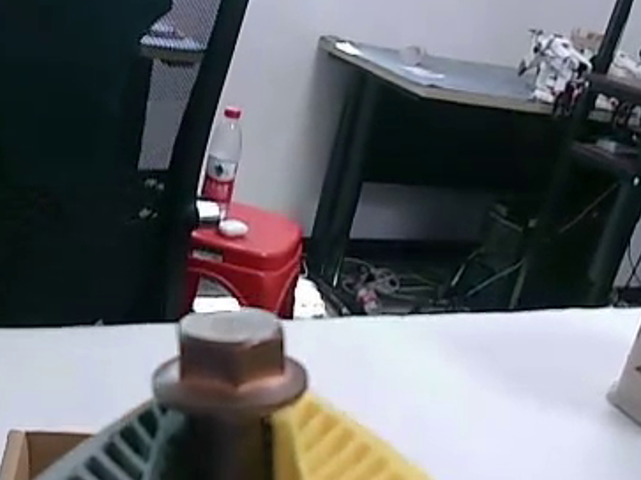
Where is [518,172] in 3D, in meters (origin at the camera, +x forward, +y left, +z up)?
(2.700, -0.651, 0.224)

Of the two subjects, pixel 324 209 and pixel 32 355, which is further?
pixel 324 209

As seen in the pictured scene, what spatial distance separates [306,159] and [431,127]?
1.324ft

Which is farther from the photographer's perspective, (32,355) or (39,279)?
(39,279)

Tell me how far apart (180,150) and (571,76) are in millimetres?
1670

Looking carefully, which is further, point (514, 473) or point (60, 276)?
point (60, 276)

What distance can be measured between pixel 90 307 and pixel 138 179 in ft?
0.52

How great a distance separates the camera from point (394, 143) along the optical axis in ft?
8.14

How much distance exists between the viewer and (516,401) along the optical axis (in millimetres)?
574

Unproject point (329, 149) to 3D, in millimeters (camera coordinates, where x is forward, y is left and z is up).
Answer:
(2599, -28, 295)

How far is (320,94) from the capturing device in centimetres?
252.3

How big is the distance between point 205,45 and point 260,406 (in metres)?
0.78

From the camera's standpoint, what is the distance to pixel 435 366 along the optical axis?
1.982 ft

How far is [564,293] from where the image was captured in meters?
2.32

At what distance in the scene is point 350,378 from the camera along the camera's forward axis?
0.56 meters

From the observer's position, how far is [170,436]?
111mm

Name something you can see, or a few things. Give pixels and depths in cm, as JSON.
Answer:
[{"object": "copper bolt", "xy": [230, 346], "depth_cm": 11.5}]

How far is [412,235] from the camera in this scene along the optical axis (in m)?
2.74
